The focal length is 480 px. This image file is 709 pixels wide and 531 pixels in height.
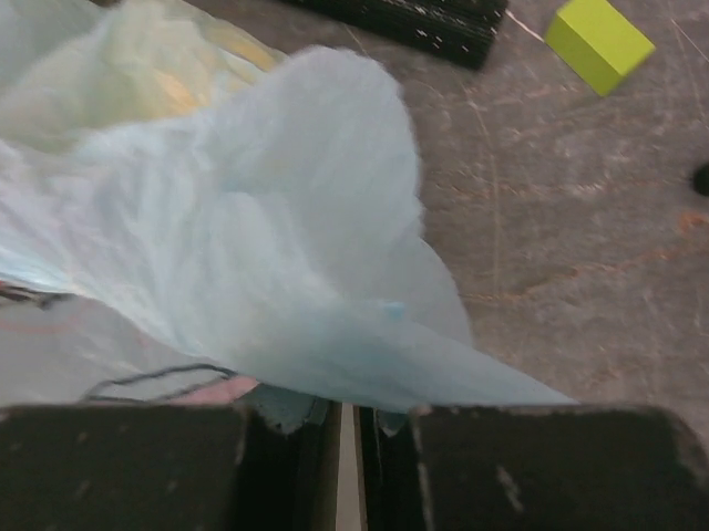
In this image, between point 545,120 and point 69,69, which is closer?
point 69,69

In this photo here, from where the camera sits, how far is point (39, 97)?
19.8 cm

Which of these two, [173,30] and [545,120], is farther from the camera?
[545,120]

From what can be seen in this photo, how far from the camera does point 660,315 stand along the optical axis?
0.26 m

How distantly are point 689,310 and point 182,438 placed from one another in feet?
0.98

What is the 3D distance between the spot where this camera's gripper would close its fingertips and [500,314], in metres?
0.15

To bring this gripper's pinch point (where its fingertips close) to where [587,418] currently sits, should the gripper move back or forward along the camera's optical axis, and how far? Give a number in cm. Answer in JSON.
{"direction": "back", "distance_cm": 11.6}

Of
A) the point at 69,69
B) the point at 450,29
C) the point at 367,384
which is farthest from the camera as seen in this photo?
the point at 450,29

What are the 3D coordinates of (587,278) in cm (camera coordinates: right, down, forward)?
(13.0, 0.7, 26.6)

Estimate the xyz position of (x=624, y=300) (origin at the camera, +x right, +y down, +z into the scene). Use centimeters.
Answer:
(14.9, 1.9, 26.3)

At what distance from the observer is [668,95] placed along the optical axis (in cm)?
27.4

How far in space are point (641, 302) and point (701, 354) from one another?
40mm

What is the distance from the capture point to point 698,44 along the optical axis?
27.6 cm

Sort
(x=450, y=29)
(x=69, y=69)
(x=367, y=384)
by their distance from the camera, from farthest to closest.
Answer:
(x=450, y=29) > (x=69, y=69) > (x=367, y=384)

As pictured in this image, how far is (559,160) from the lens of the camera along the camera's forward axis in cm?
27.6

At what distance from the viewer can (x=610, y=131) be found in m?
0.28

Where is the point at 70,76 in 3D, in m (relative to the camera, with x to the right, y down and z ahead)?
(-0.121, -0.080, 0.201)

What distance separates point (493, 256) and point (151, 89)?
0.633 ft

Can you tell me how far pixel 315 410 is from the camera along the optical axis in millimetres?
74

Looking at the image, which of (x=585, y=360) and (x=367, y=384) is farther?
(x=585, y=360)

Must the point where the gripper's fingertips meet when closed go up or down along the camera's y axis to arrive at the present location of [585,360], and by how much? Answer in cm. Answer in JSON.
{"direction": "down", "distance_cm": 3.4}

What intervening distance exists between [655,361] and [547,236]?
0.09 meters

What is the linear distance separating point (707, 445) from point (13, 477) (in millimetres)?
313

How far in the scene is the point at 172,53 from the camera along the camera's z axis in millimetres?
204

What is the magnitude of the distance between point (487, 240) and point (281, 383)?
20.8 cm

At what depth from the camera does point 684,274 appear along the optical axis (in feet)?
0.86

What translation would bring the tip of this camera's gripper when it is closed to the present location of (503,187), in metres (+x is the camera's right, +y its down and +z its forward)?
(0.088, -0.063, 0.127)
